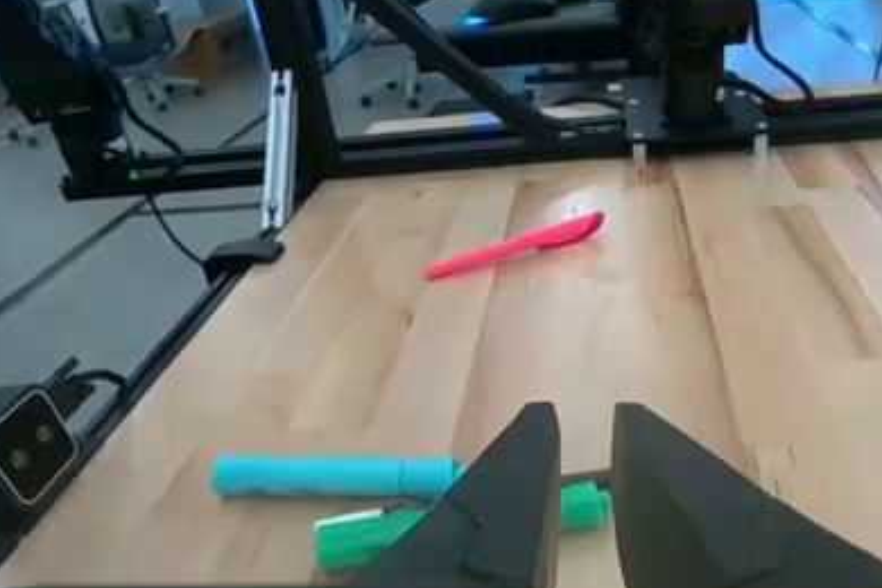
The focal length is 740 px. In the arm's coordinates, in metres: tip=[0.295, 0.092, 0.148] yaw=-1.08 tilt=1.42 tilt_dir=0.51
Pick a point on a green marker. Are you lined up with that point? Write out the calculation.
Green marker: at (356, 534)
Going straight down, the gripper lands: below the picture
Offset right in the picture ~ -0.094 m
Offset up in the picture ~ 0.131 m
Picture right, in the arm's axes = (cos(yaw), sin(yaw)) = (cos(-1.08), sin(-1.08)) = (0.471, -0.882)
Picture up, in the arm's axes = (-sin(yaw), cos(yaw)) = (0.882, 0.471)
Move = offset right * picture right + offset up * picture up = -0.094 * (0.471, -0.882) + 0.131 * (0.882, 0.471) = (0.071, 0.145) m
Target = tip + move = (0.295, 0.092) + (0.071, 0.145) = (0.366, 0.237) m
Distance to move = sqrt(0.071**2 + 0.145**2) = 0.161 m
Lined up (within 0.02 m)? 0.161 >= 0.02, so no
